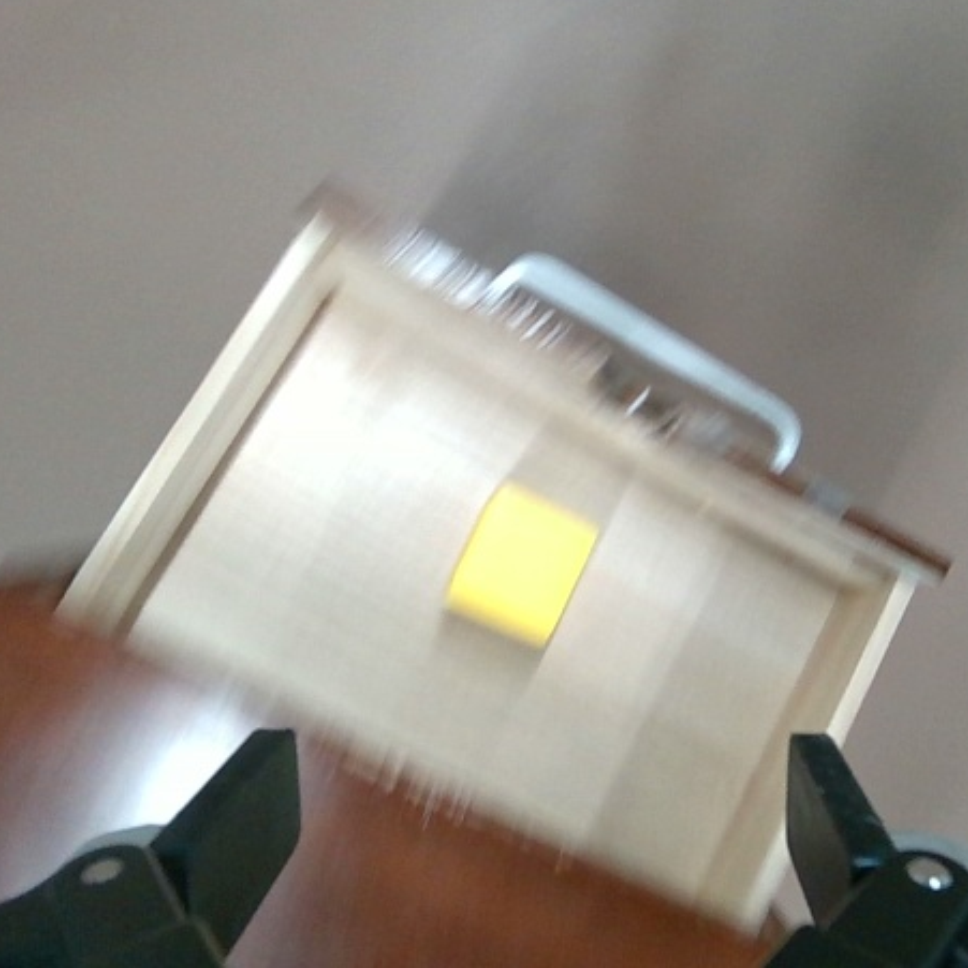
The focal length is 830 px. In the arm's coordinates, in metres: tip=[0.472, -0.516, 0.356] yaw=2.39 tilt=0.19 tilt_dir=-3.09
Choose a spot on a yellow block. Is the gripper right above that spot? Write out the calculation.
Yellow block: pixel (518, 569)
Where the gripper would land: (512, 628)
Offset right in the image ~ 0.004 m
Offset up in the image ~ 0.025 m
Image right, in the arm's axes = (cos(yaw), sin(yaw)) = (cos(2.39), sin(2.39)) = (-0.731, 0.683)
Image up, in the arm's axes = (-sin(yaw), cos(yaw)) = (-0.683, -0.731)
Move = offset right * image right + offset up * image up = 0.004 * (-0.731, 0.683) + 0.025 * (-0.683, -0.731) = (-0.020, -0.016) m
Goal = tip + move = (0.472, -0.516) + (-0.020, -0.016) = (0.452, -0.532) m
Distance to move = sqrt((-0.020)**2 + (-0.016)**2) = 0.026 m
Lined up (within 0.02 m)? 0.026 >= 0.02, so no
